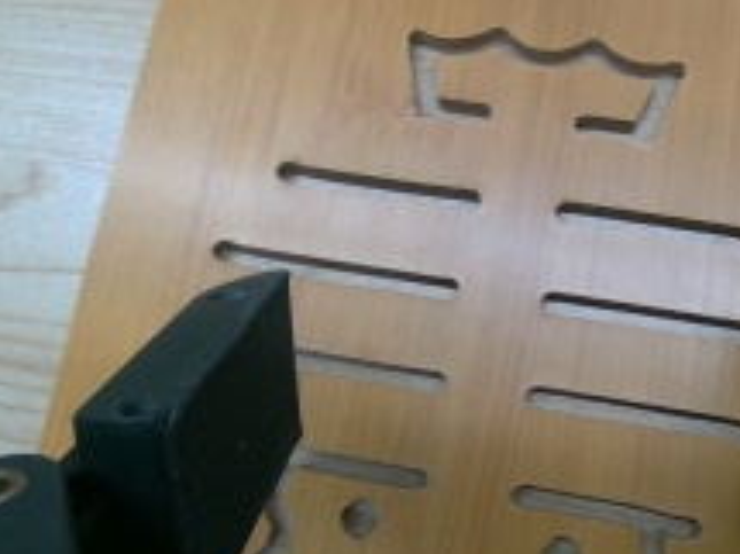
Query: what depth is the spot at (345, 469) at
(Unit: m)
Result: 0.122 m
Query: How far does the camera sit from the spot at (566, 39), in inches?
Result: 5.0 in
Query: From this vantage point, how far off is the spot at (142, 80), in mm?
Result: 144 mm
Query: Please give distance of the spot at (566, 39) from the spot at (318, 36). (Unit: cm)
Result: 4.4 cm
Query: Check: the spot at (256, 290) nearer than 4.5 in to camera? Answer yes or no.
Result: yes
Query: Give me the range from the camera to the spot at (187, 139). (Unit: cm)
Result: 14.0 cm
